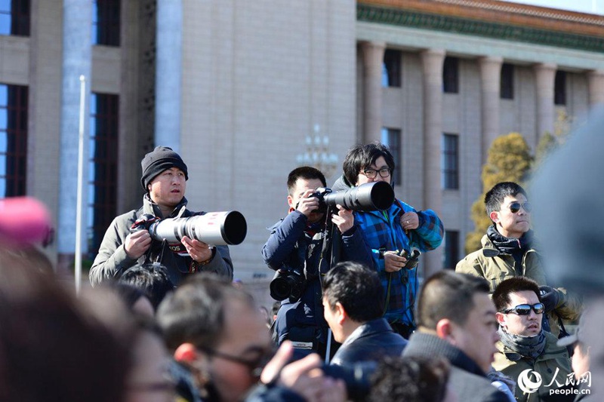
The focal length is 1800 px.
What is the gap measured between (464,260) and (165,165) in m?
2.99

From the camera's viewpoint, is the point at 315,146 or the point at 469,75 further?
the point at 469,75

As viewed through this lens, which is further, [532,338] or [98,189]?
[98,189]

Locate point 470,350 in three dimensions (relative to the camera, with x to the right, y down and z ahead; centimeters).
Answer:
(62, 55, 664)

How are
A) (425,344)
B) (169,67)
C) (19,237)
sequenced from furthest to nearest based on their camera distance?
(169,67), (425,344), (19,237)

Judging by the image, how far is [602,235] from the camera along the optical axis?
2.92m

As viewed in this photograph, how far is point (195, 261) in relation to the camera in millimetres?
10289

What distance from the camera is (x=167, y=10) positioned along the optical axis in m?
52.7

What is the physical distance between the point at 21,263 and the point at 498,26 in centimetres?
6249

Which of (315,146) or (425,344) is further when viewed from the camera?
(315,146)

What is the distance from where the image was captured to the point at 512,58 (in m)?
66.6

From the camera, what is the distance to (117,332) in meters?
3.29

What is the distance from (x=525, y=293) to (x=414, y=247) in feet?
2.92

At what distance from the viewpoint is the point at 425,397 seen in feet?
15.3

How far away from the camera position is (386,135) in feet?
213

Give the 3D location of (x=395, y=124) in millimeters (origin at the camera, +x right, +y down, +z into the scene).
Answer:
(3404, -2762, 65067)

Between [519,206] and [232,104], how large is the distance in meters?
42.7

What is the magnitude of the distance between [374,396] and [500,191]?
8.07 m

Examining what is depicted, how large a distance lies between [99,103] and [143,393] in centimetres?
5371

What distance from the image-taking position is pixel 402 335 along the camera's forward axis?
11005 millimetres

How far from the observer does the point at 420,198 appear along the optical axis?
6446 cm

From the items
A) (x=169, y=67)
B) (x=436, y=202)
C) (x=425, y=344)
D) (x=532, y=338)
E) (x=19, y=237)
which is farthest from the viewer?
(x=436, y=202)

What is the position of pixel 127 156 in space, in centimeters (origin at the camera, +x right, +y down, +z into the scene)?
(-553, -142, 5714)
